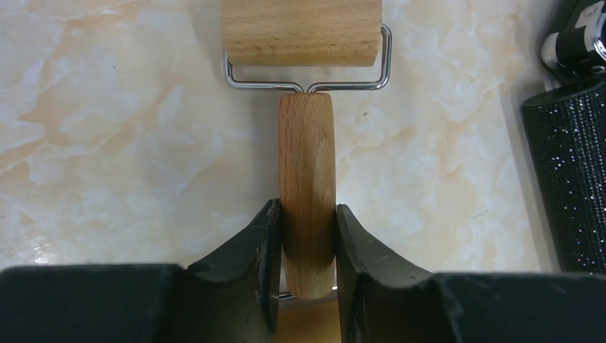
### Determine whether the small roller is down or up from the wooden handle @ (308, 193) in the image.
up

### For grasp planning: is the width of the wooden handle more than 1 cm?
yes

